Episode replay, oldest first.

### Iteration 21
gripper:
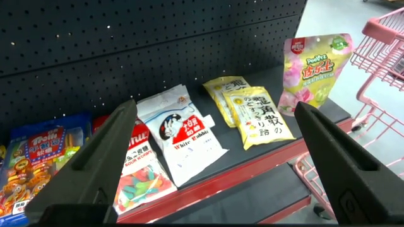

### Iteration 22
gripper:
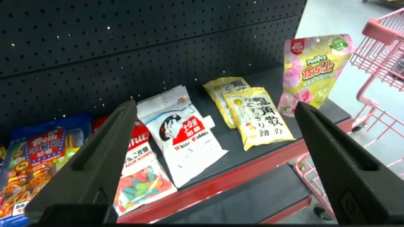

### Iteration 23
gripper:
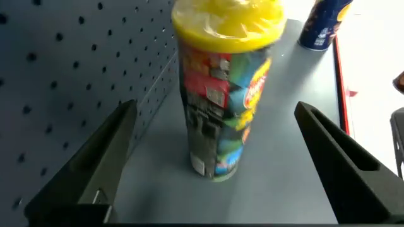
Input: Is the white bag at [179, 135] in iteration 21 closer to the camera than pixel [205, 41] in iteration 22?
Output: yes
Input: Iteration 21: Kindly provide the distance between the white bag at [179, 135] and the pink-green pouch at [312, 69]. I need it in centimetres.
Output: 35.2 cm
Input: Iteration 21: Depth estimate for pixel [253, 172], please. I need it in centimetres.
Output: 49.9 cm
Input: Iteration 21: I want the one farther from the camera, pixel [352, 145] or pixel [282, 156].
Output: pixel [282, 156]
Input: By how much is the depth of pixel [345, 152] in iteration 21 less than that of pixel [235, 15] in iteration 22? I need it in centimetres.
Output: 45.6 cm
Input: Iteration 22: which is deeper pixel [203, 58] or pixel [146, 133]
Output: pixel [203, 58]
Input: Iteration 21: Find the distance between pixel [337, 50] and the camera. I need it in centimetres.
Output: 48.4 cm
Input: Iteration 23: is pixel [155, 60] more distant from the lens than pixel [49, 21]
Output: yes
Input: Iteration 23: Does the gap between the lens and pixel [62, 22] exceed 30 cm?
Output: no
